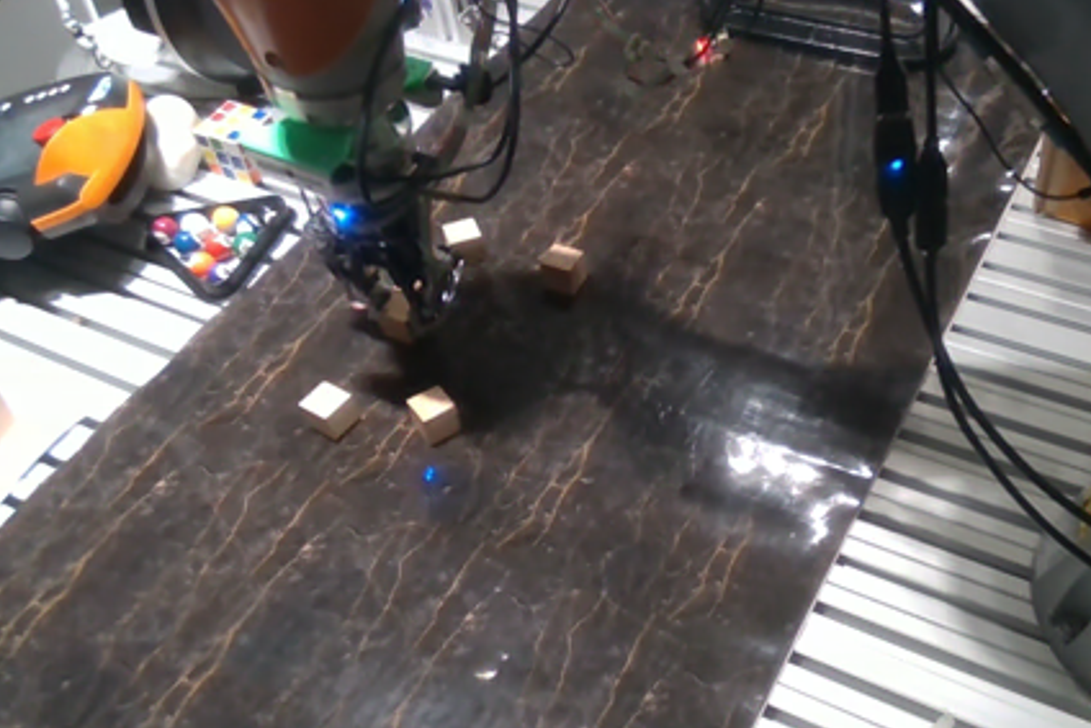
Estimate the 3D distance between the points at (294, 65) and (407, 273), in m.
0.244
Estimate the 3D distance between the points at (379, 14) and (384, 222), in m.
0.184
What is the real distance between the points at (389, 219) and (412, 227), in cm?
2.9
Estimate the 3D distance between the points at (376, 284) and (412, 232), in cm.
10.3
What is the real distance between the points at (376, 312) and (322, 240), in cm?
8.4
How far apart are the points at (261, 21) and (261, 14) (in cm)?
0.7
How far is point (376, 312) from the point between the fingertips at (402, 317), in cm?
2.3
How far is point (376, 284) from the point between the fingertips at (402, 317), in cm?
3.9
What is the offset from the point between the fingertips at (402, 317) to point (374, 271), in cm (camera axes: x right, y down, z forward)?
-1.8, -3.8, -2.7
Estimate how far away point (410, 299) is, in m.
0.999
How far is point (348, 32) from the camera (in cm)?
76.5
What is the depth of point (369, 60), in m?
0.795
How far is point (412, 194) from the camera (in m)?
0.930
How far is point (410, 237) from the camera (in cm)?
94.5
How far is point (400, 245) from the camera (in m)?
0.950
